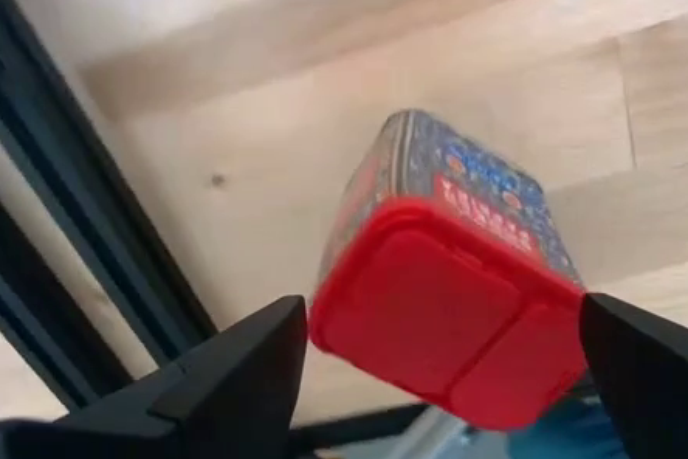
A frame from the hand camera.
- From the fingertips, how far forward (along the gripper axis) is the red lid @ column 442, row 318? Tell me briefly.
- The axial distance from the jaws to the red lid @ column 442, row 318 is 0.006 m.
